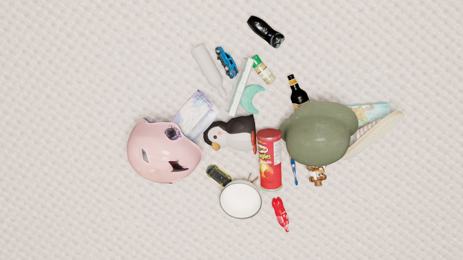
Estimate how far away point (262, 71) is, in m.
1.14
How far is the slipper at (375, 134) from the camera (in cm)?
115.5
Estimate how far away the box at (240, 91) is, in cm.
112.4
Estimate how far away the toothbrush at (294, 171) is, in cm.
124.1
